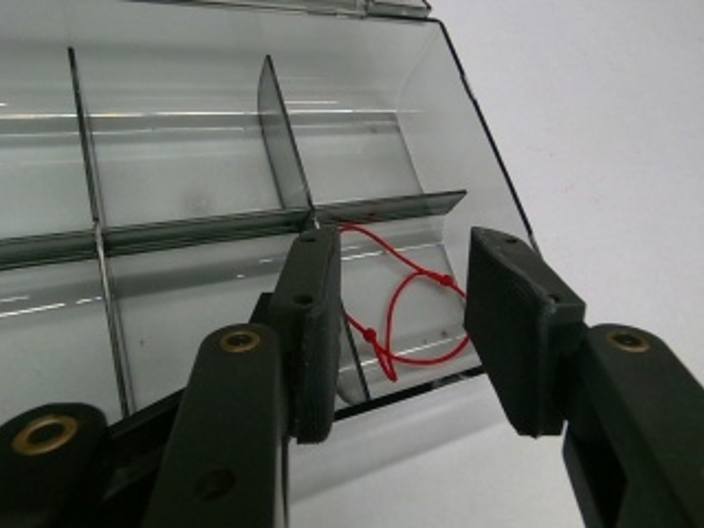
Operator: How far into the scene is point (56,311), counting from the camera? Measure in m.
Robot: 0.134 m
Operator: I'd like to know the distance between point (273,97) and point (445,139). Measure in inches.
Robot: 2.5 in
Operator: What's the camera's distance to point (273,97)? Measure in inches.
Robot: 6.3 in
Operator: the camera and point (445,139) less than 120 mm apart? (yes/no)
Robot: No
